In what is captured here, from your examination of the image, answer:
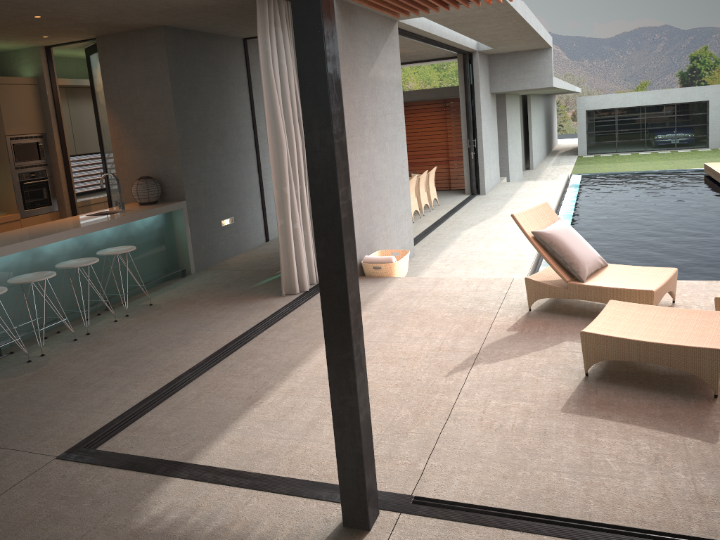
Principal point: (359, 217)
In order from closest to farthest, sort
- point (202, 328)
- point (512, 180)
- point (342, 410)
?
point (342, 410) < point (202, 328) < point (512, 180)

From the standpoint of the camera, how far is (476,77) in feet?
46.2

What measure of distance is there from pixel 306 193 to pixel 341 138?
4158mm

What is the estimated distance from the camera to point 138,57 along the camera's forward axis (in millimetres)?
7377

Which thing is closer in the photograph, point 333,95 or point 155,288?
point 333,95

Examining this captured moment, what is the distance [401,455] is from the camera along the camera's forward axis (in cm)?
320

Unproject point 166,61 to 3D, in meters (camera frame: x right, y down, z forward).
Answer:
(-2.26, -1.82, 7.25)

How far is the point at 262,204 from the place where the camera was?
9.17 m

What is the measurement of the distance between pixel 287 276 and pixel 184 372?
193 centimetres

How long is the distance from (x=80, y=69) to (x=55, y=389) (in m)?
6.47

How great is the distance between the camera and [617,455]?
3.02 meters

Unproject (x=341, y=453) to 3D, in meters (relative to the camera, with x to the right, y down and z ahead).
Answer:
(-0.08, 0.98, 2.58)

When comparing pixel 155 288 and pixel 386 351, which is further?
pixel 155 288

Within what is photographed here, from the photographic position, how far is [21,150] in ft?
25.4

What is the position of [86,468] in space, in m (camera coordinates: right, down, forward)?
(-1.45, 1.33, 3.30)

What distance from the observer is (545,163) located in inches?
1071

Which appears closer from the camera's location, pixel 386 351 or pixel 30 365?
pixel 386 351

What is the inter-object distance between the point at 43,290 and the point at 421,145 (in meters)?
15.1

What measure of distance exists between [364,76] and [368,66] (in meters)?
0.20

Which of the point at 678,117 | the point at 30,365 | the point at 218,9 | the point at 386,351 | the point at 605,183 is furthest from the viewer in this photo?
the point at 678,117

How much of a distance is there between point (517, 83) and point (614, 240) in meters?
7.29

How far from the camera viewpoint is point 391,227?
26.2 ft

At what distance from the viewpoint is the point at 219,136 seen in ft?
26.9
